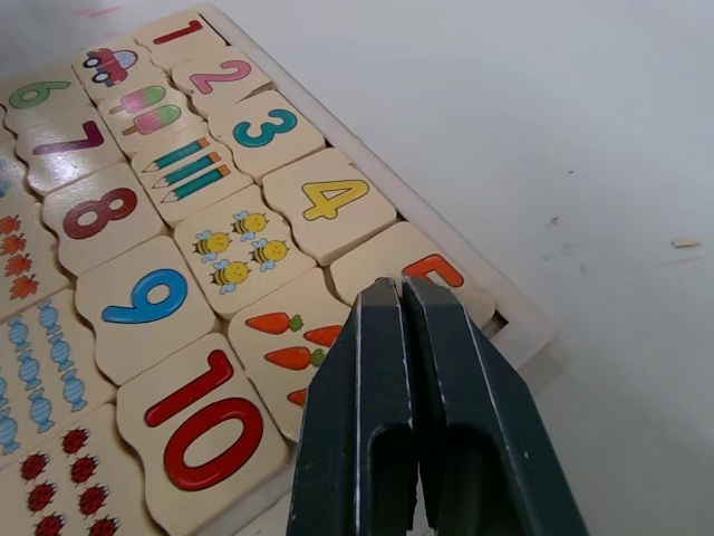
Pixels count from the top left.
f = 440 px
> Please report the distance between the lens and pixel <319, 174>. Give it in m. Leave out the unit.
0.13
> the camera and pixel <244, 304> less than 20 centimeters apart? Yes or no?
Yes.
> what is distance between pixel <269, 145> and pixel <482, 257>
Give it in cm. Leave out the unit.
7
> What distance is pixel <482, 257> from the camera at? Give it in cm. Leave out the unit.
12
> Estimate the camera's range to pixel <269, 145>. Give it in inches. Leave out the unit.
5
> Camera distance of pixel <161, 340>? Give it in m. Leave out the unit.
0.10
